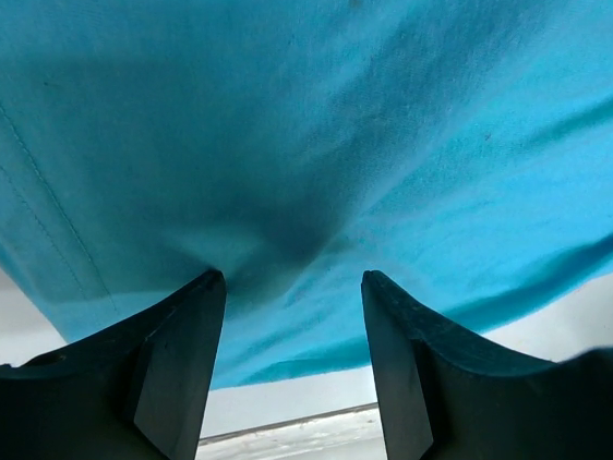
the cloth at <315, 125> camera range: 11.3 cm
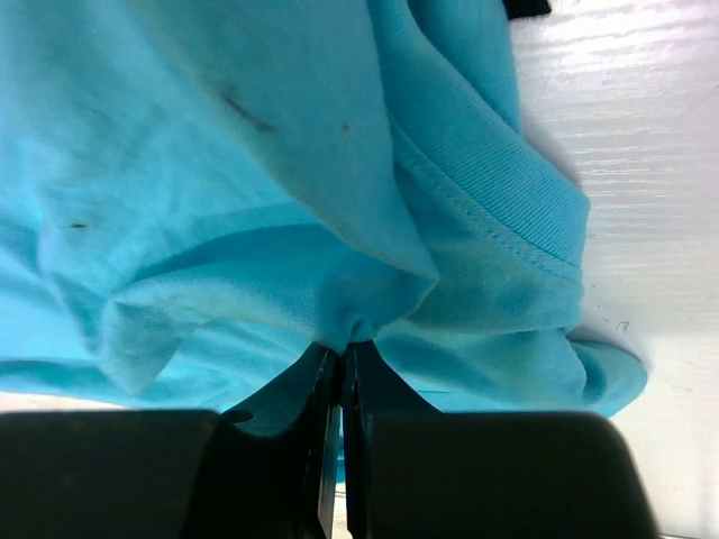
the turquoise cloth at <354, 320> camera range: 12.5 cm
